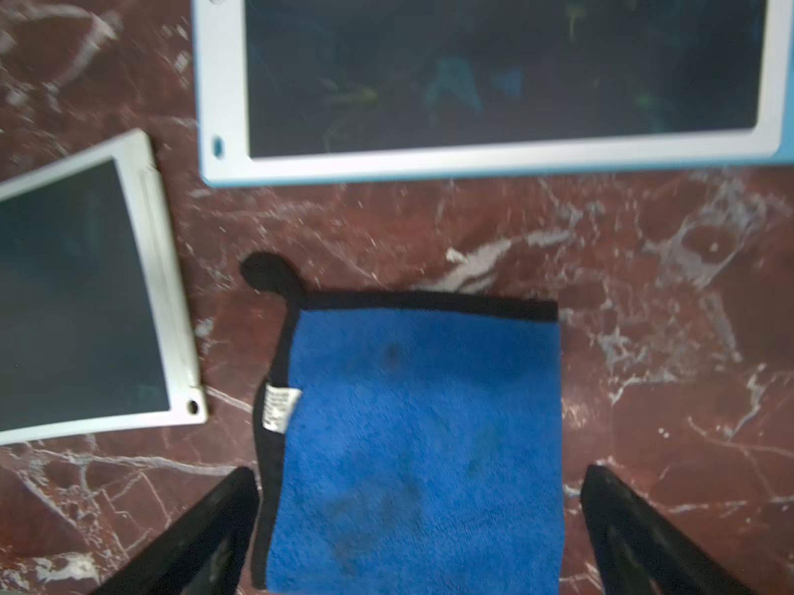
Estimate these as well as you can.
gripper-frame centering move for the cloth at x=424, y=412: Right by 0.1 in, down by 1.2 in.
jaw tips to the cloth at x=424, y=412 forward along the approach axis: 2.2 in.
